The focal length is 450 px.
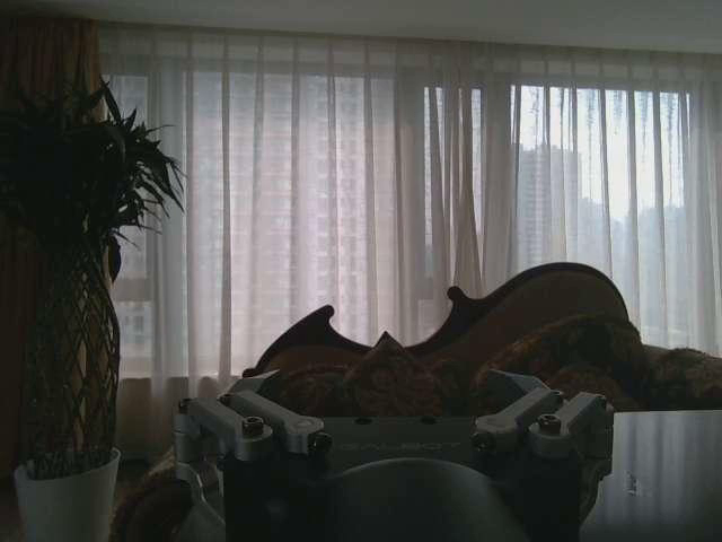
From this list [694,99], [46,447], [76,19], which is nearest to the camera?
[46,447]

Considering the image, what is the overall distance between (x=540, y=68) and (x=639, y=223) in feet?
3.508

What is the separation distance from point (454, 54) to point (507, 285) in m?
1.415

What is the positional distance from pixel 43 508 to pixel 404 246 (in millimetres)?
1876

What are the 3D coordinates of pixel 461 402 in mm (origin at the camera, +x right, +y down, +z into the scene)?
(369, 462, 1606)

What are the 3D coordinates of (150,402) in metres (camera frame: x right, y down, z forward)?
(-1.102, 0.668, 2.316)

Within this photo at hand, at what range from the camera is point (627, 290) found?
254.8 centimetres

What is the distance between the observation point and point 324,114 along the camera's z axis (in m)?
2.410

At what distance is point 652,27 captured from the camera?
215.2cm

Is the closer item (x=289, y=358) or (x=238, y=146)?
(x=289, y=358)

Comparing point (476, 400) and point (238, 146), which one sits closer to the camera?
point (476, 400)

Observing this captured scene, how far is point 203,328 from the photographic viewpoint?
2340 millimetres

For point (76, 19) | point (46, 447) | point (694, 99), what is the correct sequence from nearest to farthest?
point (46, 447)
point (76, 19)
point (694, 99)

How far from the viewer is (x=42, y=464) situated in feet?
5.051

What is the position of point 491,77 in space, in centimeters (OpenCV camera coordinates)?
(75.1, -113.6, 252.7)

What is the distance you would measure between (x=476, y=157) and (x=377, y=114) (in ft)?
2.009

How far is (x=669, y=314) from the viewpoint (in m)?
2.587

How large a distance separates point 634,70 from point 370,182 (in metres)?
1.727

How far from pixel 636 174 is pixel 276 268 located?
7.068ft

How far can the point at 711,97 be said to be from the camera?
8.643ft

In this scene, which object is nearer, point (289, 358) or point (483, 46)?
point (289, 358)

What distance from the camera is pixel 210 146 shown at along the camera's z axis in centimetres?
234.9

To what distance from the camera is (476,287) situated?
246.2cm
